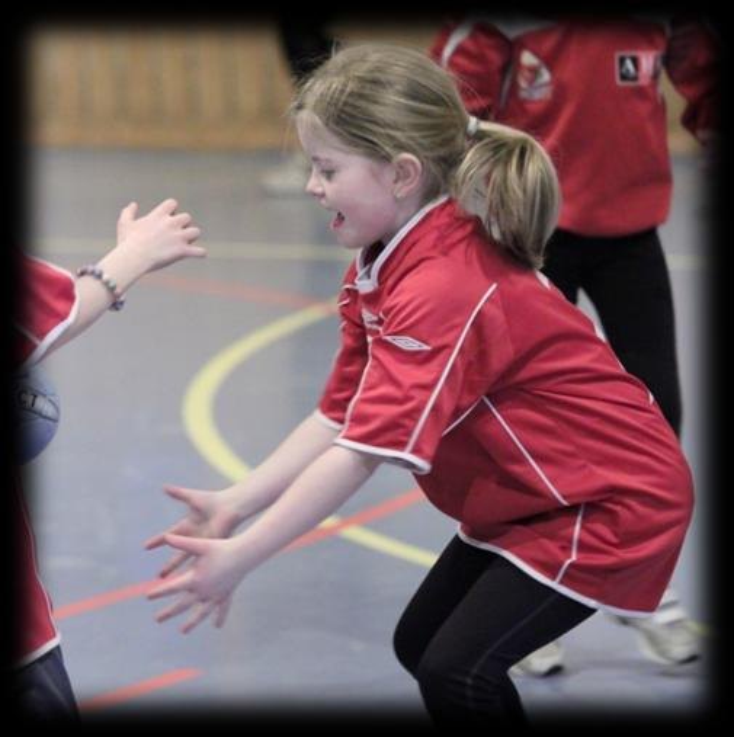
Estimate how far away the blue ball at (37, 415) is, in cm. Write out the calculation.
Opposite edges: (36, 367), (36, 458)
True span ≈ 12.0 cm
Span in the image = 458 − 367 = 91 px
Focal length ≈ 3110 px
Depth = focal length × true span ÷ span in the image = 3110 × 12.0 ÷ 91 = 410.1 cm
